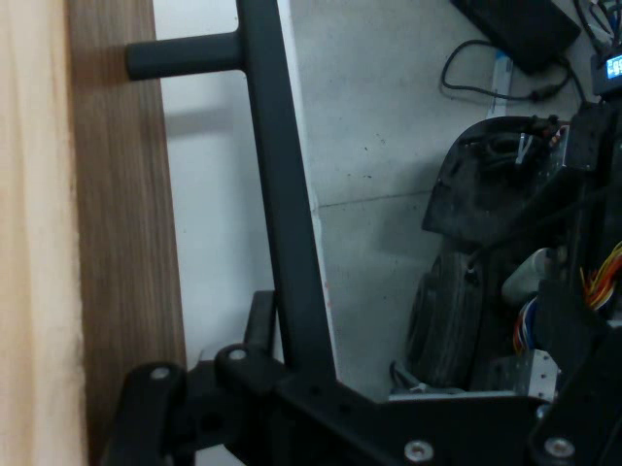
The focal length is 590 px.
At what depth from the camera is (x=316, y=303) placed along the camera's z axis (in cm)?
17.3

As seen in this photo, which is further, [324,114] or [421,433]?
[324,114]

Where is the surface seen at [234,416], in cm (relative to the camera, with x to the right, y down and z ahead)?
(-1.7, 4.1, 13.1)

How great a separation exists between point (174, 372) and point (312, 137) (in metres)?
0.71

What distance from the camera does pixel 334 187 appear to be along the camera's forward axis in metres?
0.79

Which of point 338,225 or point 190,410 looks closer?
point 190,410

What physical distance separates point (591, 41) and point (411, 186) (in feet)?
1.18

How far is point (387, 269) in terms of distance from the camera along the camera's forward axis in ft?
2.50

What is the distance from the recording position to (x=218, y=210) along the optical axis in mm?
256

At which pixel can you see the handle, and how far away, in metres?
(282, 194), 0.183 metres

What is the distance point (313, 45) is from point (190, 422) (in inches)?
31.32

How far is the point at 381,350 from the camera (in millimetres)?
730

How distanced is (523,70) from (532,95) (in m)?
0.04

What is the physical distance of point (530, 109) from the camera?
837mm

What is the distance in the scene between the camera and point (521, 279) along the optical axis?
57.7cm

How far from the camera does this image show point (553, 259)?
1.725 feet

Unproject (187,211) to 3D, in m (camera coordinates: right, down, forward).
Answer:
(-0.054, -0.009, 0.256)

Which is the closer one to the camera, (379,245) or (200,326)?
(200,326)
